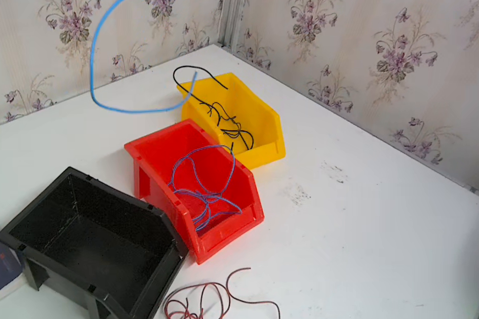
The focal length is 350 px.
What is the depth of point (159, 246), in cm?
44.2
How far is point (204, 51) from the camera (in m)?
0.875
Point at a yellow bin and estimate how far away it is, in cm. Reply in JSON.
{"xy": [220, 100], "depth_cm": 64.9}
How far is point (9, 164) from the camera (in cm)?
54.4
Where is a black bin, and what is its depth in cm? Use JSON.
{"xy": [101, 246], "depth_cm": 45.7}
